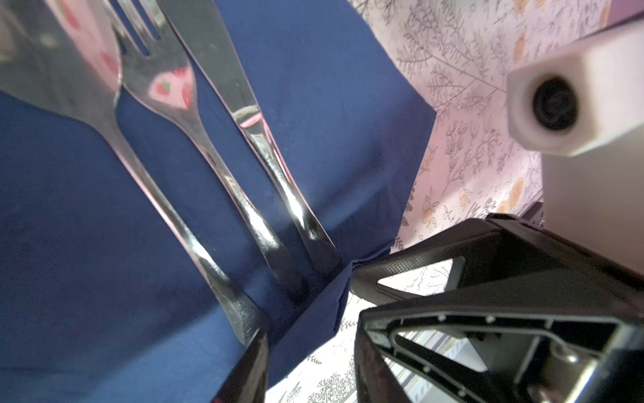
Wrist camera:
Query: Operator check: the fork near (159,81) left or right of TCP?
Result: left
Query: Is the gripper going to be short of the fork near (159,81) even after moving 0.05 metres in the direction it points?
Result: no
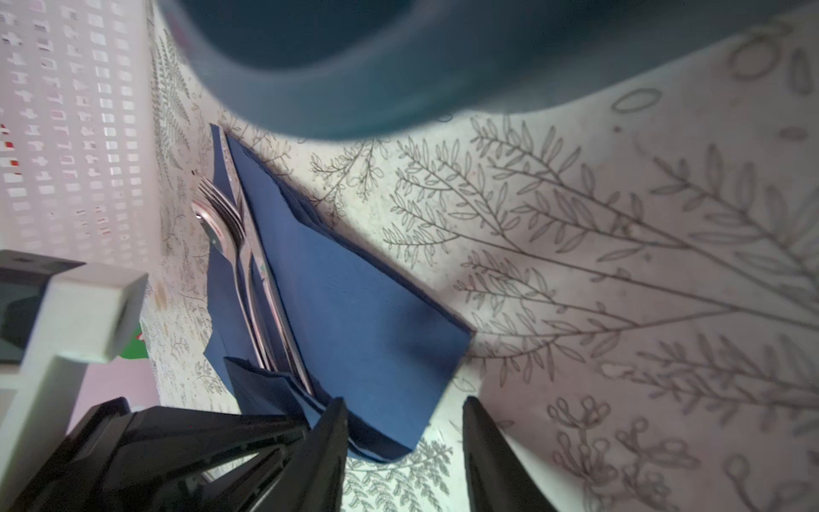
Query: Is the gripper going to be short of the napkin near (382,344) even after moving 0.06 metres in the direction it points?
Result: no
